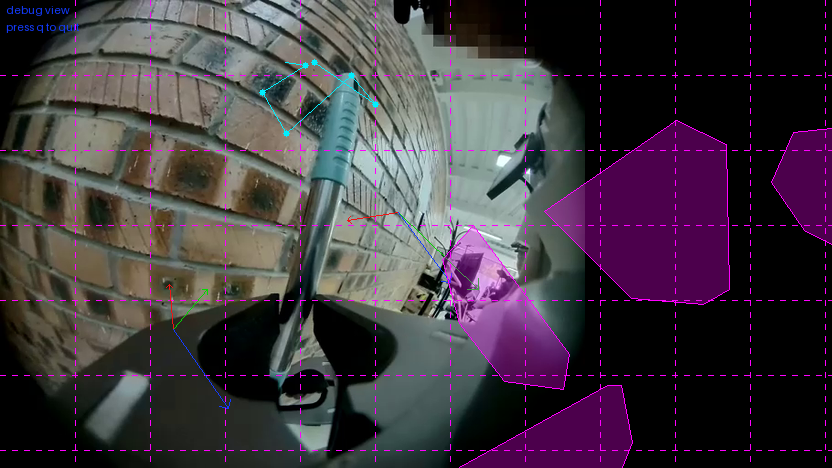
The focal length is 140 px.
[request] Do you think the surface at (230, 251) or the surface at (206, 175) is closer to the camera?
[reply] The surface at (206, 175)
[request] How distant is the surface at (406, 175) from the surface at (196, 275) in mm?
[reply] 537 millimetres
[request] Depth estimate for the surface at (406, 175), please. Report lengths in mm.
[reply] 336 millimetres
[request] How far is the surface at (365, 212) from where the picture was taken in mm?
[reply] 254 millimetres
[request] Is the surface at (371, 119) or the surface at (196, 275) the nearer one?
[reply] The surface at (196, 275)
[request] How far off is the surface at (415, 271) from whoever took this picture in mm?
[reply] 1072 millimetres
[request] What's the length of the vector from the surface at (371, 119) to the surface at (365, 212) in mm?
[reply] 183 millimetres
